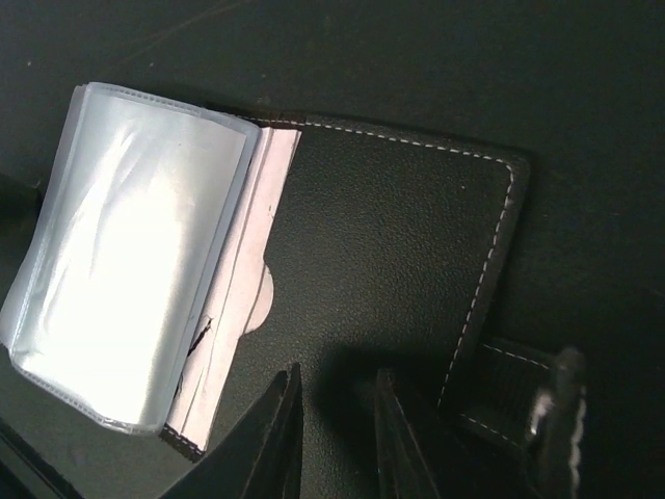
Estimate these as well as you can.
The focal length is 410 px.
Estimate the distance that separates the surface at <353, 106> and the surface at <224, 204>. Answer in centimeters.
4.6 cm
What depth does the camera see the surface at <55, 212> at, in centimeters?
13.2 cm
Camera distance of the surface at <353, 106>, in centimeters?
11.4 cm
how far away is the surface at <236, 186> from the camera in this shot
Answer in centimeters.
11.9 cm
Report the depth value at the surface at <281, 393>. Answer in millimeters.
81 mm
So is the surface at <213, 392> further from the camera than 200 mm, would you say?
No
